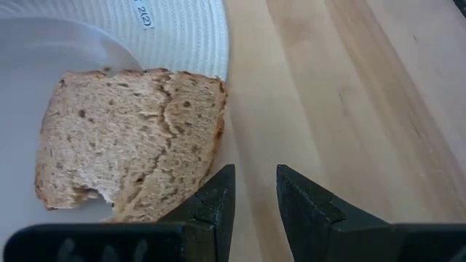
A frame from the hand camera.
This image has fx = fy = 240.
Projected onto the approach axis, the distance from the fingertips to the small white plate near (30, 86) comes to 2.2 in.
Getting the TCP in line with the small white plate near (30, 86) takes 5.7 in left and 1.3 in up.
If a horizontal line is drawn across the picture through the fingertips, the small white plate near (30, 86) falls above it.
